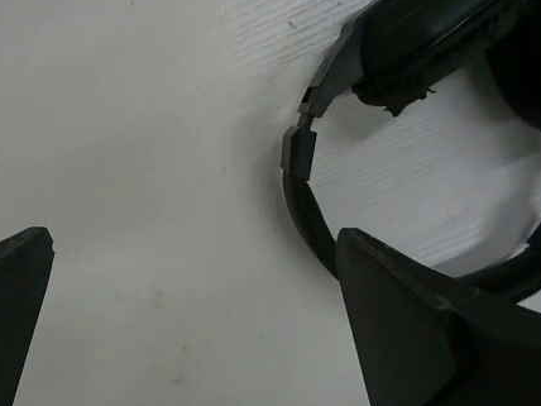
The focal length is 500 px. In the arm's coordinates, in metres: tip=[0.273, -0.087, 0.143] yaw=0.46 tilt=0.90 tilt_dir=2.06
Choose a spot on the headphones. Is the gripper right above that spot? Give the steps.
Headphones: at (535, 5)
Where the gripper would land: (218, 213)
Gap right in the image ≈ 0.153 m
Gap up in the image ≈ 0.098 m
Image right, in the arm's axes = (cos(yaw), sin(yaw)) = (cos(0.46), sin(0.46)) = (0.896, 0.444)
Image up, in the arm's axes = (-sin(yaw), cos(yaw)) = (-0.444, 0.896)
Move = gap right * image right + gap up * image up = 0.153 * (0.896, 0.444) + 0.098 * (-0.444, 0.896) = (0.094, 0.156) m
Target = tip + move = (0.273, -0.087) + (0.094, 0.156) = (0.367, 0.069) m
Length of the move = sqrt(0.094^2 + 0.156^2) = 0.182 m
Lined up (within 0.02 m)? 0.182 >= 0.02, so no
